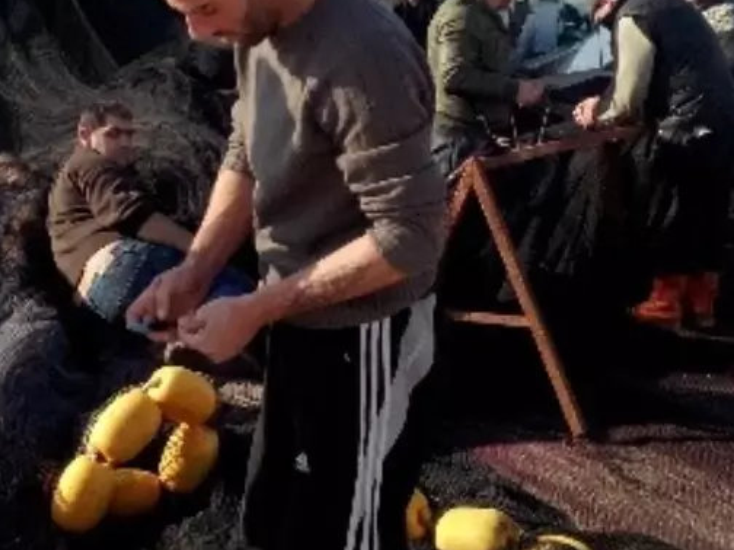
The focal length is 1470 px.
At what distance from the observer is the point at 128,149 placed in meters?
4.93

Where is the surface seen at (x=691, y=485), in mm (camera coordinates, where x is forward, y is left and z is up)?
(4440, -955, -616)

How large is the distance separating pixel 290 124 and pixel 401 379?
1.72 feet

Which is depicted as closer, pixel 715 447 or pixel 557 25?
pixel 715 447

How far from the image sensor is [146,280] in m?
4.39

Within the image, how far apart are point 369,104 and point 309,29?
176mm

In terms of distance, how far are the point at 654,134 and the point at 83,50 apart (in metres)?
2.53

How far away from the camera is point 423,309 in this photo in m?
2.81

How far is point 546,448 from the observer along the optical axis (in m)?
4.70

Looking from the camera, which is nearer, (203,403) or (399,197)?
(399,197)

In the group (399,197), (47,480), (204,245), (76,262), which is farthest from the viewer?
(76,262)

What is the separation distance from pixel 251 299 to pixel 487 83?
3654mm

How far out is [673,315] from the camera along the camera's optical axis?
19.7 feet

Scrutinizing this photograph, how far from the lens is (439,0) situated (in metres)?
12.5

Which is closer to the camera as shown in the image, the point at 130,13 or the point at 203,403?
the point at 203,403

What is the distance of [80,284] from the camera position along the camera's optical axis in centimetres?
450

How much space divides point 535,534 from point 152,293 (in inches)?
53.7

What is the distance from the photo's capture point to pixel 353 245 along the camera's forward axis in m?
2.53

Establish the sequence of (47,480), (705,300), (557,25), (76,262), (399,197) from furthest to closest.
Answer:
(557,25) → (705,300) → (76,262) → (47,480) → (399,197)

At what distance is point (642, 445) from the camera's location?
473cm

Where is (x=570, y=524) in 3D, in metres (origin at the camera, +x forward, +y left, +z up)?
(4.13, -0.56, -0.68)

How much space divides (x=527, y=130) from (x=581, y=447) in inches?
91.8

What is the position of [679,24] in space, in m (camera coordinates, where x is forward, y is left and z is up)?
(5.80, -1.24, 1.00)
